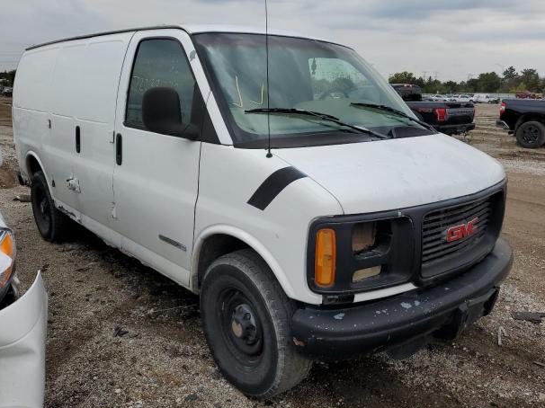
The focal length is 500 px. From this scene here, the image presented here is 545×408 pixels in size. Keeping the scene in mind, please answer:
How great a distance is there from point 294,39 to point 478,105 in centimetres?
6391

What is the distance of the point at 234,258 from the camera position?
2.80m

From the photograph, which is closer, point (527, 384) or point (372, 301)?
point (372, 301)

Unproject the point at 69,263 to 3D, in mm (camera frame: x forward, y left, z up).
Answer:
(5054, 2033, -599)

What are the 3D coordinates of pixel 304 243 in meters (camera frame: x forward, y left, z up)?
(2.38, -0.15, -0.19)

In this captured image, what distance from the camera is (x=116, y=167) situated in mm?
3801

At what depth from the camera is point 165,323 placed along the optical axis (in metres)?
3.81

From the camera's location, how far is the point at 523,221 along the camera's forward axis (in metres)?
6.78

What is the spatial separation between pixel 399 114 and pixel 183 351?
228cm

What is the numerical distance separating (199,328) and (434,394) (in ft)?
5.54

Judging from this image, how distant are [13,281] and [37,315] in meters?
0.19

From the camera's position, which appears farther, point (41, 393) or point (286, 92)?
point (286, 92)

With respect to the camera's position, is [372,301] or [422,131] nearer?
[372,301]

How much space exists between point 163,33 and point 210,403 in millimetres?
2405

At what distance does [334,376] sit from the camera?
321 cm

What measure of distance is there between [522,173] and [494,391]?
28.5 ft

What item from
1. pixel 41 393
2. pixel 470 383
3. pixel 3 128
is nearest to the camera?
pixel 41 393

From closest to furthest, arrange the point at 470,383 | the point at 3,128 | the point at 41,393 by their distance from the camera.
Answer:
1. the point at 41,393
2. the point at 470,383
3. the point at 3,128

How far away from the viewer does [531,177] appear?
33.3 ft

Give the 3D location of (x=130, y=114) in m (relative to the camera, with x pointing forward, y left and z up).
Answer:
(3.66, 1.03, 0.65)

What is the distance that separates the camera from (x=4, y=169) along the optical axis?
30.5 feet

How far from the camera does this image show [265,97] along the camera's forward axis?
307 centimetres

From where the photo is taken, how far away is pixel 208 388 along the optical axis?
9.98 ft
